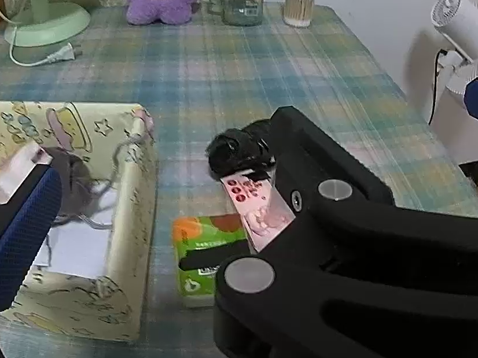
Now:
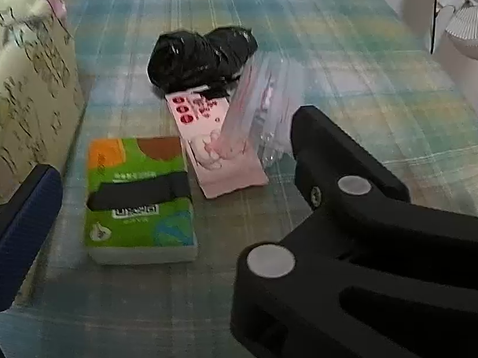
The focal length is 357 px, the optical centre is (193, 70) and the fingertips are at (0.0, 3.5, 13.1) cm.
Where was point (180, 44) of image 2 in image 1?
[235, 142]
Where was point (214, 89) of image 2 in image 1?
[257, 173]
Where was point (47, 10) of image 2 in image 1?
[143, 127]
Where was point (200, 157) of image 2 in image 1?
[253, 227]
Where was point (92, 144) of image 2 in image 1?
[174, 222]
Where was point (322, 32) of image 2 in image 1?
[339, 115]
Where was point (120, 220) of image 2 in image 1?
[205, 275]
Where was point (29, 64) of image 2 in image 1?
[140, 173]
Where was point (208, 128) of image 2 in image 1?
[257, 205]
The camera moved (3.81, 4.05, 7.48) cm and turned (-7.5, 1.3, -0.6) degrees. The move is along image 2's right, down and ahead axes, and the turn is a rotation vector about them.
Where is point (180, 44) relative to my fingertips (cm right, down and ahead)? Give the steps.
Same point in image 1: (235, 142)
Lens distortion: small
With the camera's turn undone = (235, 142) rotated by (7.5, -1.3, 0.6) degrees = (226, 95)
Parallax in y = 95 - 44 = 51 px
Pixels from centre = 95 - 70 = 25 px
Depth = (focal length * move down - pixels from centre * move ahead) / parallax = (357 * 4.05 - 25 * 7.48) / 51 = (1445.85 - 187) / 51 = 1258.85 / 51 = 24.7 cm
Right of the camera = (x - centre x) * depth / focal length = (180 - 193) * 24.7 / 357 = -0.9 cm
Down from the camera = (y - centre y) * depth / focal length = (44 - 70) * 24.7 / 357 = -1.8 cm
Offset = (right, down, depth) - fingertips = (-0.9, -1.8, 24.7) - (0.0, 3.5, 13.1) = (-0.9, -5.3, 11.6) cm
Would closing now pinch that exact spot? no
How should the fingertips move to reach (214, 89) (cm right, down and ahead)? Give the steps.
Same point in image 1: (257, 173)
Lens distortion: too large to triangulate
Depth by eye ~ 26.3 cm
Right of the camera = (x - centre x) * depth / focal length = (214 - 193) * 26.3 / 357 = 1.5 cm
Down from the camera = (y - centre y) * depth / focal length = (89 - 70) * 26.3 / 357 = 1.4 cm
Offset = (right, down, depth) - fingertips = (1.5, 1.4, 26.3) - (0.0, 3.5, 13.1) = (1.5, -2.1, 13.2) cm
Would closing now pinch that exact spot? no
